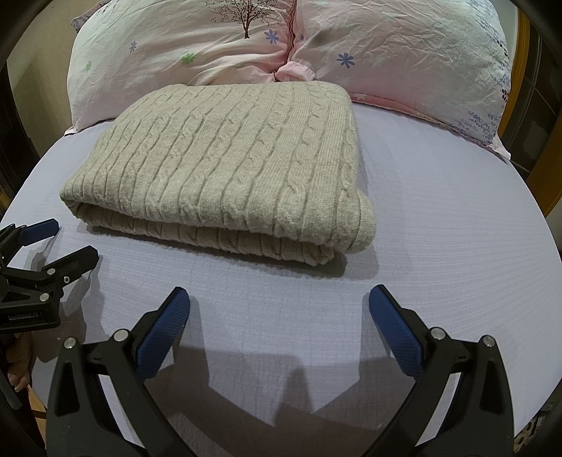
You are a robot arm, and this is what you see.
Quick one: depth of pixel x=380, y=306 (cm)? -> 9.2 centimeters
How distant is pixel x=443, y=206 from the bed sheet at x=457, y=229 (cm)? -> 2.5 centimeters
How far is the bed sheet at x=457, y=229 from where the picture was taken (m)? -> 0.136 meters
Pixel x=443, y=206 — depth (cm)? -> 15.1 centimeters
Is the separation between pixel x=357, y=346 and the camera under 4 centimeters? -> no
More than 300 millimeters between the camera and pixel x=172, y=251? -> no
